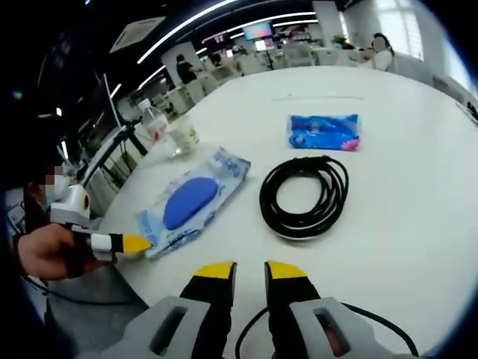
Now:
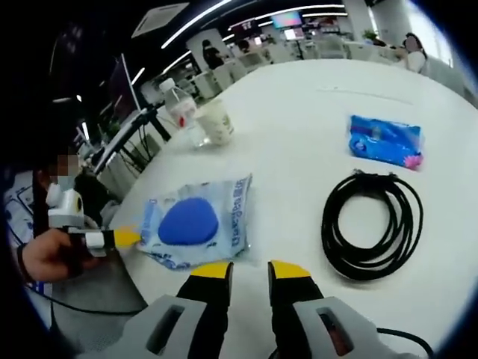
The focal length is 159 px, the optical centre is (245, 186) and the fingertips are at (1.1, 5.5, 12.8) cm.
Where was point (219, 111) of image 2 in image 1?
[187, 125]
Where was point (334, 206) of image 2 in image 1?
[271, 187]
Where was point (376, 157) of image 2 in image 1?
[314, 146]
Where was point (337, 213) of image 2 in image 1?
[275, 192]
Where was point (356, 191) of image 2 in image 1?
[292, 174]
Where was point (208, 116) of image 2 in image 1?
[177, 130]
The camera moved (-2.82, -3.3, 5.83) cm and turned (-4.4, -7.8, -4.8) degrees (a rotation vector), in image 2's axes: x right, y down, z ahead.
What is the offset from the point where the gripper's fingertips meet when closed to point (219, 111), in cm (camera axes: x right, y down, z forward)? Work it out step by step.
Same point in image 1: (187, 125)
Lens distortion: small
Corrected for the turn = (187, 125) rotated by (4.4, 7.8, 4.8) degrees = (215, 109)
Parallax in x = 215 - 219 = -4 px, too small to triangulate
Depth by eye ≈ 26.7 cm
Right of the camera ≈ -4.8 cm
Down from the camera ≈ -13.9 cm
From the fingertips = (right, down, depth) - fingertips = (-4.8, -13.9, 26.7) - (1.1, 5.5, 12.8) = (-5.9, -19.4, 13.9) cm
If I closed now, would that point be between the fingertips? no
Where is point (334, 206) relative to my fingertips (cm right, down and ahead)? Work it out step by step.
Same point in image 1: (271, 187)
Lens distortion: too large to triangulate
Depth by eye ≈ 14.1 cm
Right of the camera ≈ 9.0 cm
Down from the camera ≈ 2.0 cm
From the fingertips = (right, down, depth) - fingertips = (9.0, 2.0, 14.1) - (1.1, 5.5, 12.8) = (7.9, -3.5, 1.3) cm
If I closed now, would that point be between the fingertips? no
